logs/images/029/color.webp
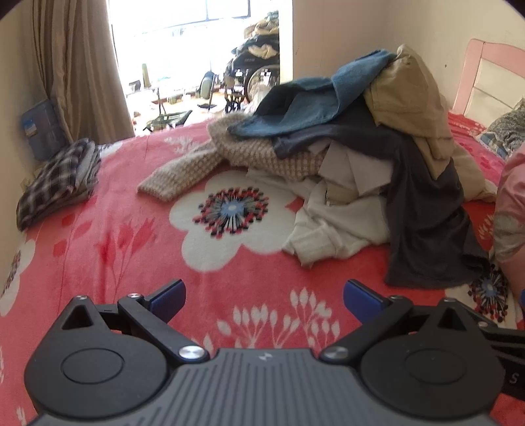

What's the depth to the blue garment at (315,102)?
The camera is 43.3 centimetres from the blue garment at (315,102).

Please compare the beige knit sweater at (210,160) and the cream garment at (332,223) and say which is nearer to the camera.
The cream garment, by the look of it.

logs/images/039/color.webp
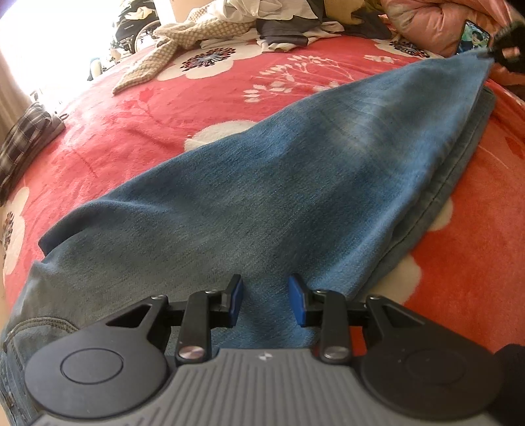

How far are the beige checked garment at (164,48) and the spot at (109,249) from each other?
The distance is about 56.7 centimetres.

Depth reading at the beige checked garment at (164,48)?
The beige checked garment at (164,48) sits about 46.2 centimetres away.

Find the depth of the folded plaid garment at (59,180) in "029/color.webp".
It's 41.6 centimetres away.

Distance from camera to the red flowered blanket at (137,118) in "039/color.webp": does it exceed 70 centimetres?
No.

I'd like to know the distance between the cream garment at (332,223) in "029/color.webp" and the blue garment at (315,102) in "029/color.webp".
roughly 25.0 centimetres

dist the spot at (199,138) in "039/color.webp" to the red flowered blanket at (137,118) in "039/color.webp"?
15.4 centimetres or so.

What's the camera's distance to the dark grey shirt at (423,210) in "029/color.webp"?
34.5 centimetres from the camera.

